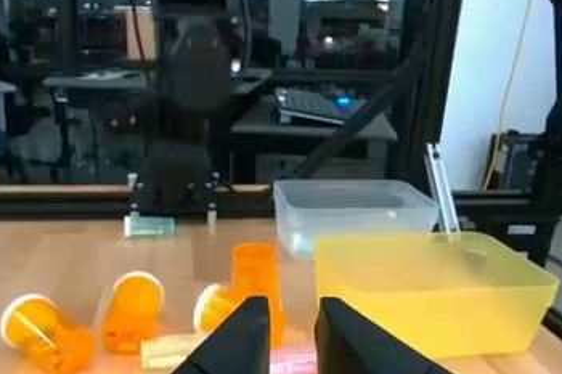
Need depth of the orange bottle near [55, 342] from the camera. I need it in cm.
Estimated at 39.3 cm.

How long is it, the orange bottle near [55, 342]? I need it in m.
Roughly 0.079 m.

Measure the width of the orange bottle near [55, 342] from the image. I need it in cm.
Maybe 4.2 cm.

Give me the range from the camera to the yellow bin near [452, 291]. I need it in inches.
16.0 in from the camera.

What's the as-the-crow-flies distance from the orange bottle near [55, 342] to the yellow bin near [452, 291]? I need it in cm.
Approximately 30.8 cm.

